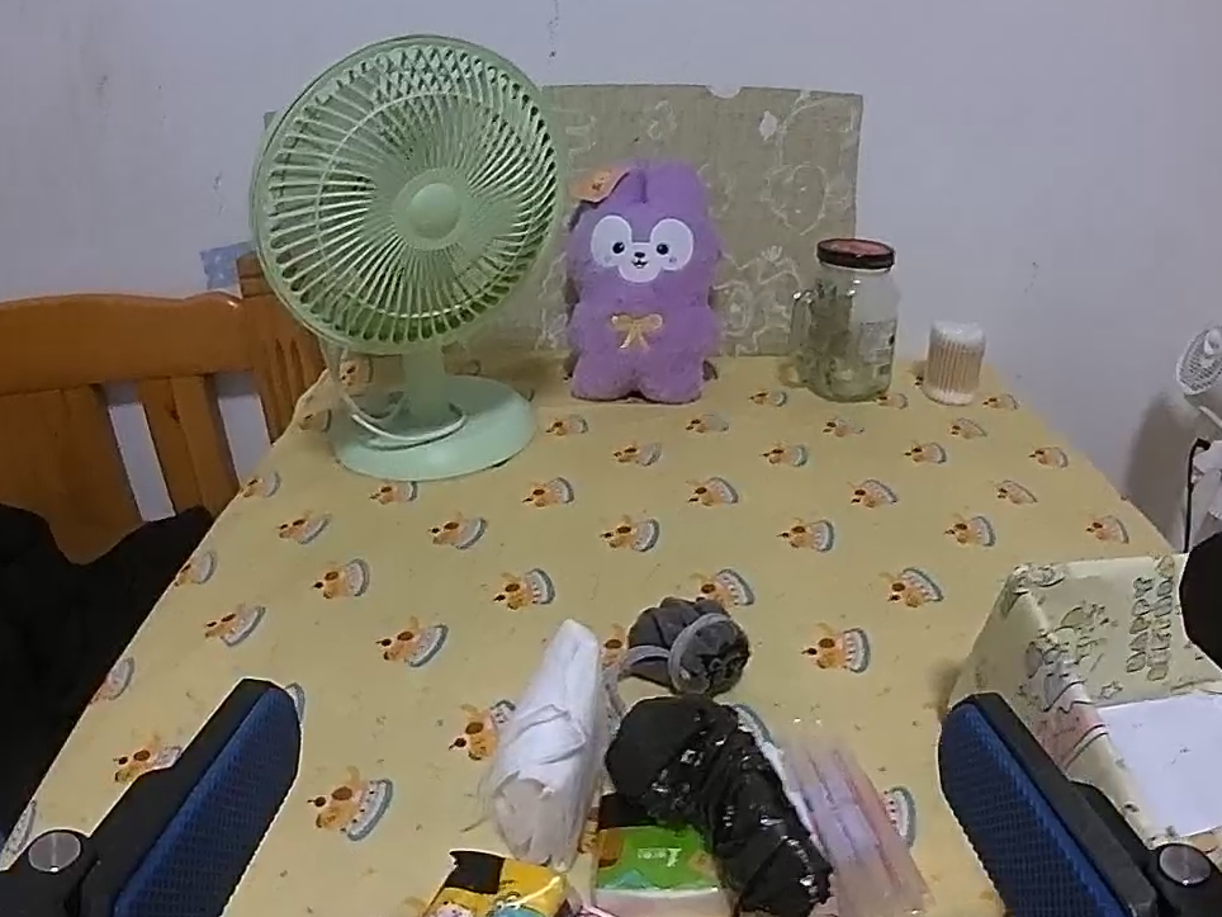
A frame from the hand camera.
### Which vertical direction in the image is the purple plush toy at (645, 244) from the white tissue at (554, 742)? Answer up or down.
up

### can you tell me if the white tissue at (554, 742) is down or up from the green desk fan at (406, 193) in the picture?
down

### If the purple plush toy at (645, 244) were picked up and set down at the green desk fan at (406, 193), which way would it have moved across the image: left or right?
left

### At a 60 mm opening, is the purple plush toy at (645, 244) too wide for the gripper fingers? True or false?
true

